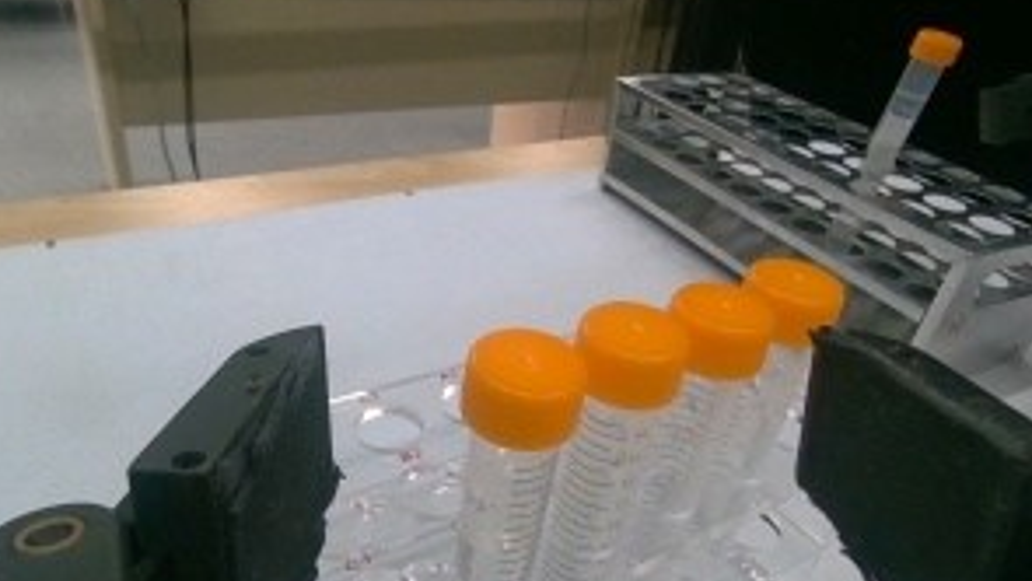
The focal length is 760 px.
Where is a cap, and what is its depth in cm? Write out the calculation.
Location: (522, 390)
Opposite edges: (463, 390), (585, 390)
Size in the image = 585 − 463 = 122 px
Actual size ≈ 2.0 cm
Distance from the camera = focal length × actual size / size in the image = 760 × 2.0 / 122 = 12.5 cm
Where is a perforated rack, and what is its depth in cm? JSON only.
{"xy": [956, 253], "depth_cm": 30.4}
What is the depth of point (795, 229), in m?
0.375
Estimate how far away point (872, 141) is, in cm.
40.6
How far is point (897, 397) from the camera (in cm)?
8.6
